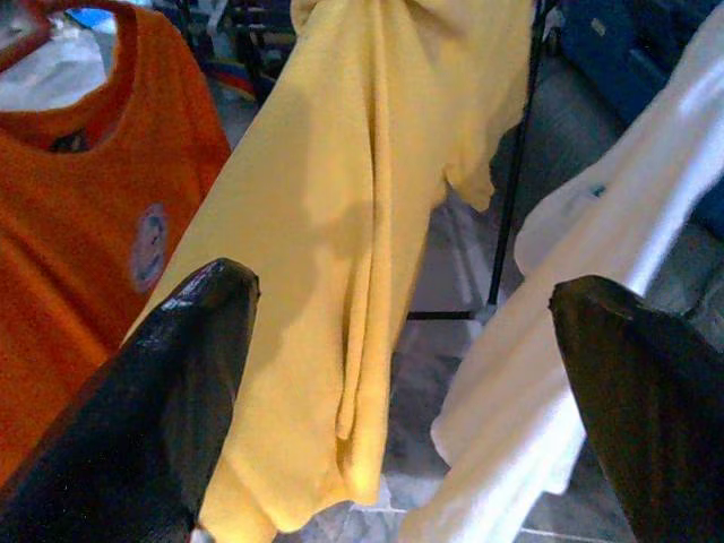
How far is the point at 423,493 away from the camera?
2.401 feet

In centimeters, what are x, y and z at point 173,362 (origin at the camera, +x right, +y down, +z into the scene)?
(-2.6, 1.3, 6.3)

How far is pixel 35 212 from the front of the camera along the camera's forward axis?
24.0 cm

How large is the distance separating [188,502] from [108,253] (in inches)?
9.99

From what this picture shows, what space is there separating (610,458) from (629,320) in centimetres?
2.6

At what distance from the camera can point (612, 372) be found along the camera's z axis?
0.259 feet

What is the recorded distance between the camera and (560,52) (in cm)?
78.8

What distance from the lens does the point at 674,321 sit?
0.244 ft

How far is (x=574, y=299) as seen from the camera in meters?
0.091

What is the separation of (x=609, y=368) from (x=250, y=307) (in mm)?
70

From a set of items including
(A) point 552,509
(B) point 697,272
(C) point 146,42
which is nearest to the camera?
(C) point 146,42

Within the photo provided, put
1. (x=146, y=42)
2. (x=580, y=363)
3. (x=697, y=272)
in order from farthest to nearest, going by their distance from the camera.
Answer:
(x=697, y=272) > (x=146, y=42) > (x=580, y=363)

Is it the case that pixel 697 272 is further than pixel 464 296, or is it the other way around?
pixel 464 296

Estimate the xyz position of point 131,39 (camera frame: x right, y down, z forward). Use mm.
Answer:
(-149, -146, 293)

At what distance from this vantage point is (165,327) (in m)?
0.069

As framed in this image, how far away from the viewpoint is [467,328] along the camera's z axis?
2.936ft

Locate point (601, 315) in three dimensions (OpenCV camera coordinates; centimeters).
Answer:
(4.3, 0.9, 8.1)

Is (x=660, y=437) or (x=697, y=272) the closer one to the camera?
(x=660, y=437)

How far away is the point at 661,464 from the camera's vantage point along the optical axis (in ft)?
0.221

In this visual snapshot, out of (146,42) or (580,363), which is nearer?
(580,363)

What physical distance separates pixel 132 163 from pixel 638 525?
0.318 metres

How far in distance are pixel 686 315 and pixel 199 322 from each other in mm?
561
